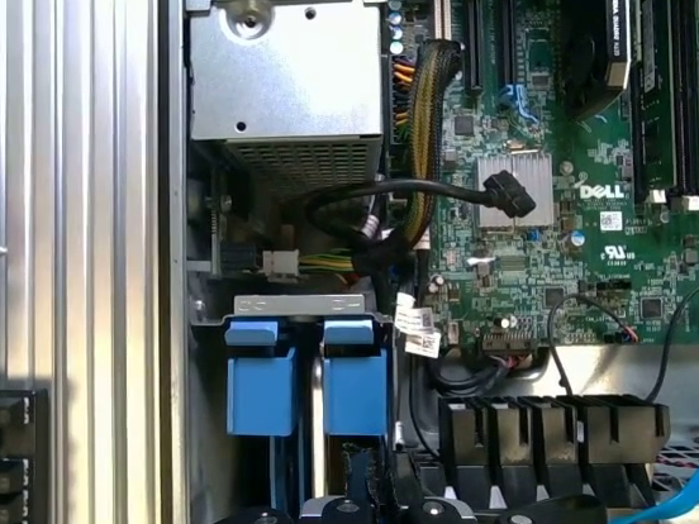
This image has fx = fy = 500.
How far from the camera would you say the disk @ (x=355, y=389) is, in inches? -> 6.5in.
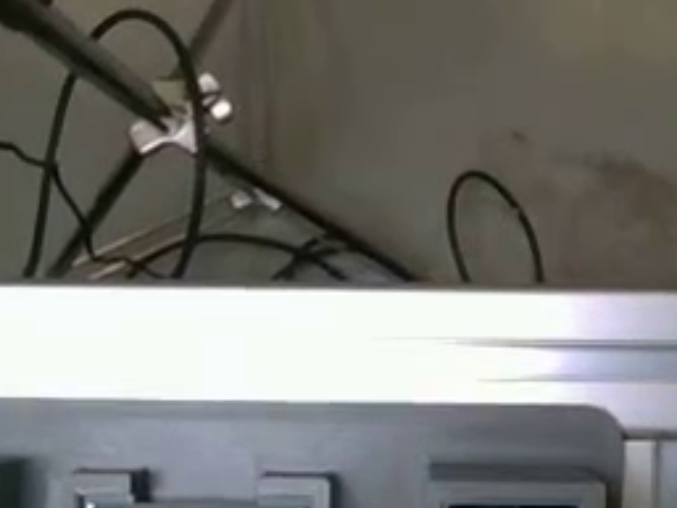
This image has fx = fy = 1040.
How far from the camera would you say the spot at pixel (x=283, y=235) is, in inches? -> 42.7in.
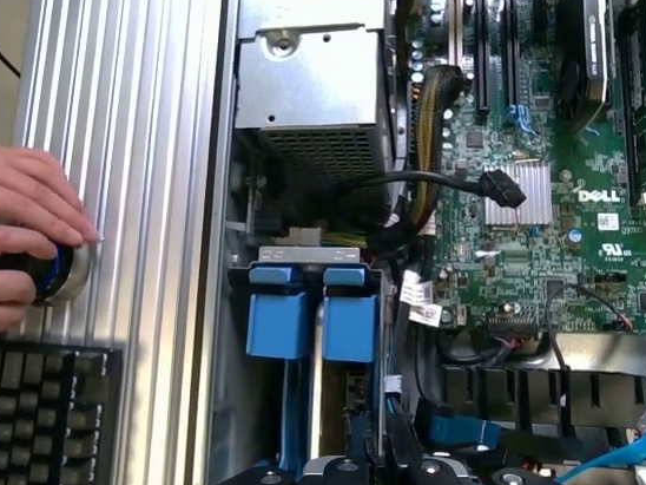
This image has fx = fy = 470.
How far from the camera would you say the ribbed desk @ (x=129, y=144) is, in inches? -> 16.4in.
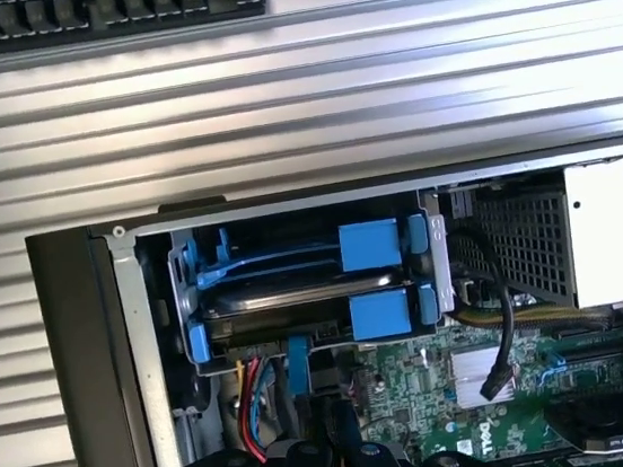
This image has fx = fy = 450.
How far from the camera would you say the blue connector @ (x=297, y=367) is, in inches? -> 7.6in.
